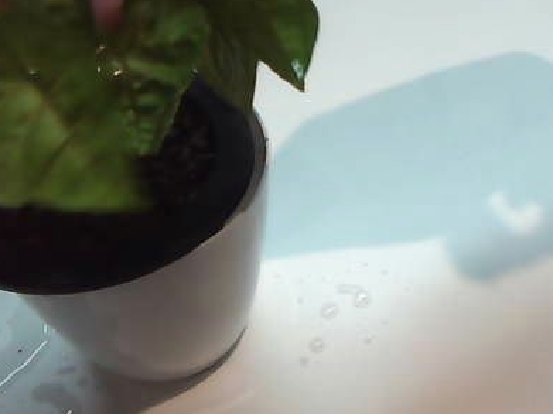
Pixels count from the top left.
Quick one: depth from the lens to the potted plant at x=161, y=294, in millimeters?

262 mm or so.

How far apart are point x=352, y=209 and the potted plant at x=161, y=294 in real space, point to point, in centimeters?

About 20.2 cm.

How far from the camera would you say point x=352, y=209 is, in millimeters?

Estimated at 435 mm.

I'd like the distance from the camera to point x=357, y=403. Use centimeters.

33.8 cm.

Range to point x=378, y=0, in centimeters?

It's about 61.5 cm away.

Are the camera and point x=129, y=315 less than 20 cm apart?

no

